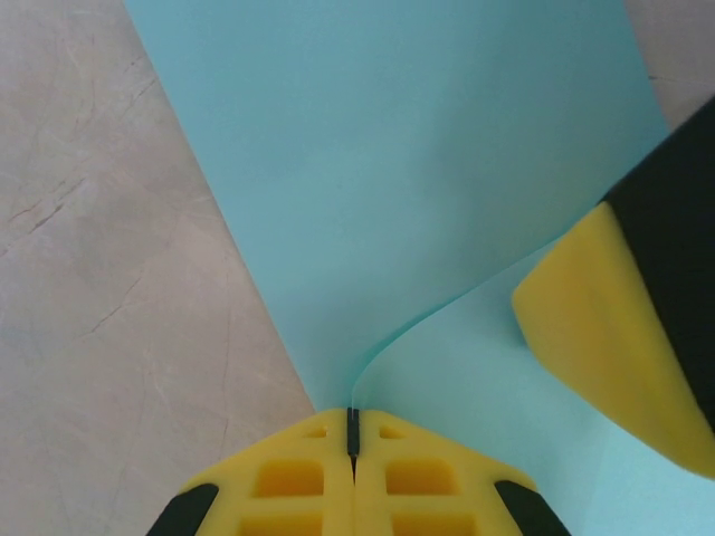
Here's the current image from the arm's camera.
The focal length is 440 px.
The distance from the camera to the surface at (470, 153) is 95 mm.
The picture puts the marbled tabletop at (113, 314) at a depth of 99 mm.
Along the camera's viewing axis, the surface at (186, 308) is 98 mm out.
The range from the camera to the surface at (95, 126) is 100 mm.
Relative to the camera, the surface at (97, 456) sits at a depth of 98 mm.
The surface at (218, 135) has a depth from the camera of 99 mm.
